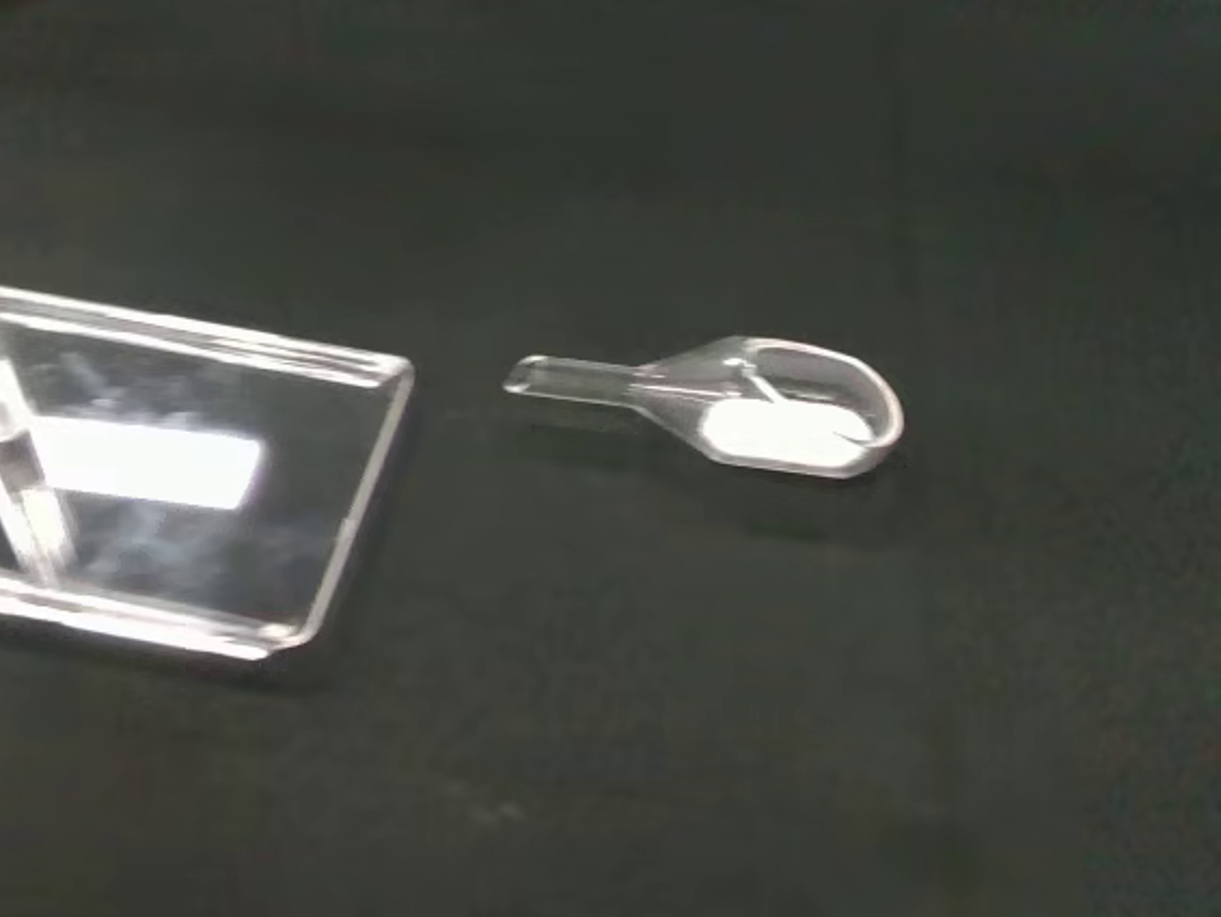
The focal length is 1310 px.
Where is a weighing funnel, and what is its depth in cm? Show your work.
Pixel: (769, 406)
Endpoints: (512, 370), (903, 422)
Size in pixels = sqrt((903 - 512)^2 + (422 - 370)^2) = 394 px
Actual size ≈ 10.9 cm
Distance = focal length * actual size / size in pixels = 1310 * 10.9 / 394 = 36.2 cm
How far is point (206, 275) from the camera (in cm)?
40.9
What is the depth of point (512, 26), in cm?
51.0
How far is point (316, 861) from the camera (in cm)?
28.6
